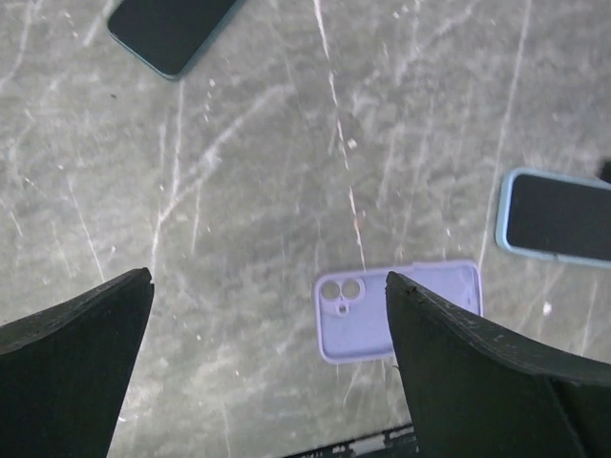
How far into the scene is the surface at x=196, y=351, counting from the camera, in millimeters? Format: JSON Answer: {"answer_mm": 335}
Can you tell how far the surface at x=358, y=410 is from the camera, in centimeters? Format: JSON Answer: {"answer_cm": 36.5}
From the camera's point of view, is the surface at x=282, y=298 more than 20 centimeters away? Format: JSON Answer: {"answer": true}
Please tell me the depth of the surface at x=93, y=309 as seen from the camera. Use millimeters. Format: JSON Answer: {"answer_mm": 101}
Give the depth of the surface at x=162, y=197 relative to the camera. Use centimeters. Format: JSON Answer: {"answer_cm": 32.8}
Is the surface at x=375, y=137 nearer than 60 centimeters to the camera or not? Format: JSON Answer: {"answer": true}
